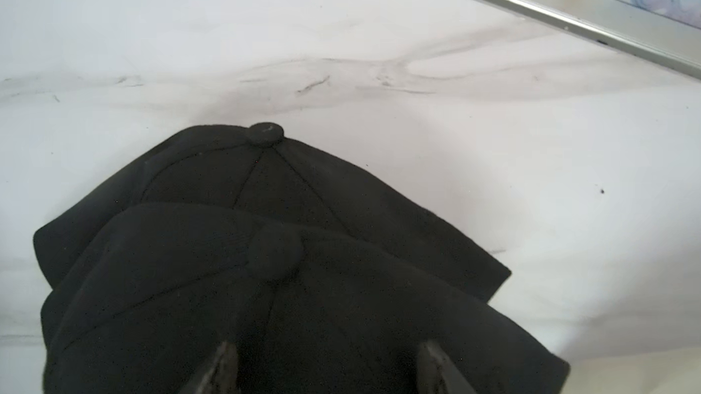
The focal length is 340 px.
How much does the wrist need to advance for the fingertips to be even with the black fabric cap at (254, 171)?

approximately 51 millimeters

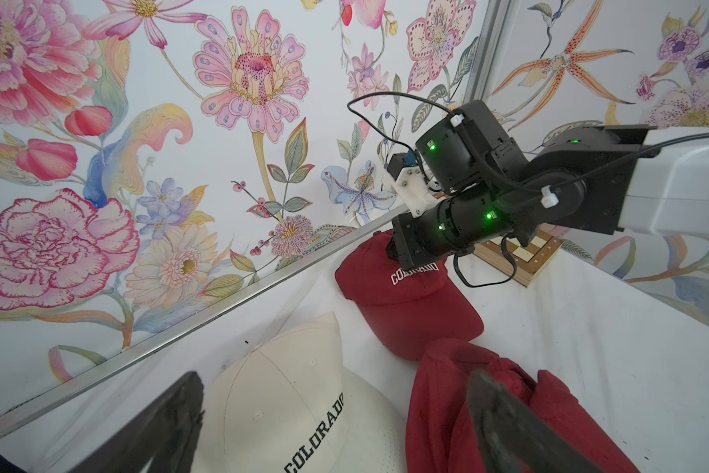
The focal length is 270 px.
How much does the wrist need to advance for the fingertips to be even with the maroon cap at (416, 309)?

approximately 237 millimeters

